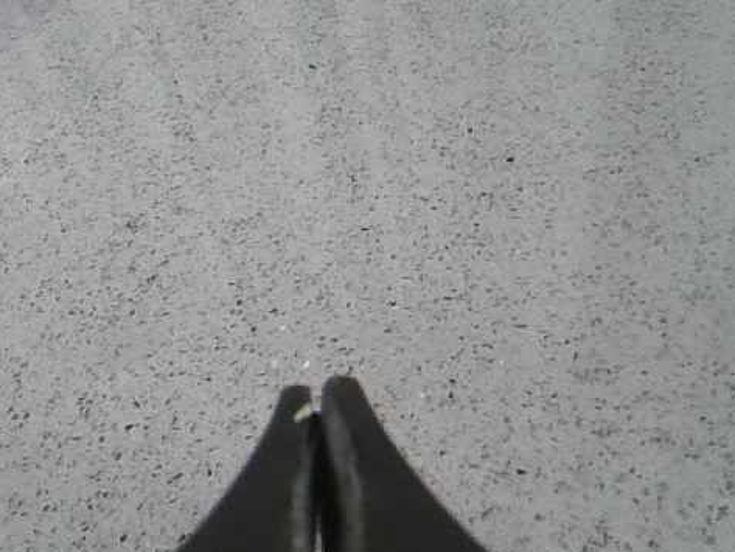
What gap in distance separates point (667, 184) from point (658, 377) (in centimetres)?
8.7

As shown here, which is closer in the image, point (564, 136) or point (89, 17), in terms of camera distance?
point (564, 136)

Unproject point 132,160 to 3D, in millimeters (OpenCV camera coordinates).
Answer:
(-111, -54, 352)

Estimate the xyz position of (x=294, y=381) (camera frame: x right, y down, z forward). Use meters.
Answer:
(-0.024, 0.035, 0.255)

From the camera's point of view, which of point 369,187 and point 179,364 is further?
point 369,187

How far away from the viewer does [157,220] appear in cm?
32.1

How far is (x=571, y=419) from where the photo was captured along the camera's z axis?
0.763 ft

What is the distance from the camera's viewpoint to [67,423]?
0.257m

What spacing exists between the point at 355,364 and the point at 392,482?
0.171m

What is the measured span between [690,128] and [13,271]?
0.282 meters

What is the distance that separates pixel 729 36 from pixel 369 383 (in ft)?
0.769

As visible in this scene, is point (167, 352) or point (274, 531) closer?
point (274, 531)

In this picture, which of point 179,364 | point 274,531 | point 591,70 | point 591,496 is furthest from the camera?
point 591,70

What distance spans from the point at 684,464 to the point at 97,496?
0.172 metres

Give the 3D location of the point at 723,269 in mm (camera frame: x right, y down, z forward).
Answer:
(118, -2, 262)

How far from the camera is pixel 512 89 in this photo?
34.4 cm

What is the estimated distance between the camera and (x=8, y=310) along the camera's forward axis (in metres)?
0.297

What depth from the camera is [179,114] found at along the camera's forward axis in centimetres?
37.2

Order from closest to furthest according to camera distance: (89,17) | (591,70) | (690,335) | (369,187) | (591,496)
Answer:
(591,496)
(690,335)
(369,187)
(591,70)
(89,17)

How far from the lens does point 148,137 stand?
1.190ft

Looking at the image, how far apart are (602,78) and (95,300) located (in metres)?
0.236

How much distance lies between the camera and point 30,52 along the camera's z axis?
1.448 ft

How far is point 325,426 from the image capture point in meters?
0.099
